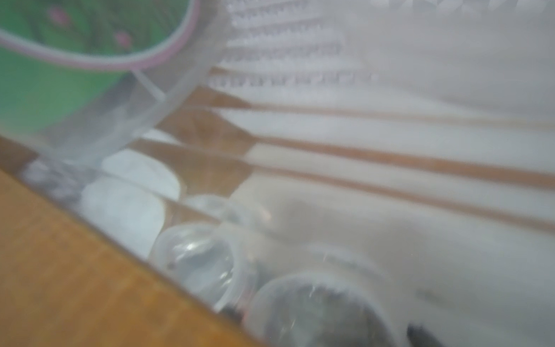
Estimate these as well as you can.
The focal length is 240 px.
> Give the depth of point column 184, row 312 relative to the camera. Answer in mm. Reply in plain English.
I'd estimate 70 mm.
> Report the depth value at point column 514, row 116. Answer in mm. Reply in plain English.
166 mm or so.
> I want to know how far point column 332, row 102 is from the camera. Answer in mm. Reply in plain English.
It's 256 mm away.
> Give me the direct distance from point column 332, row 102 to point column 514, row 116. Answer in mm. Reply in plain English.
approx 153 mm
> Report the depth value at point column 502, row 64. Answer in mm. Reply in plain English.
196 mm or so.
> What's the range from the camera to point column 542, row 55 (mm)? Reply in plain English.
About 183 mm from the camera.
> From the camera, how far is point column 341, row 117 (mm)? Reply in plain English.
About 239 mm.
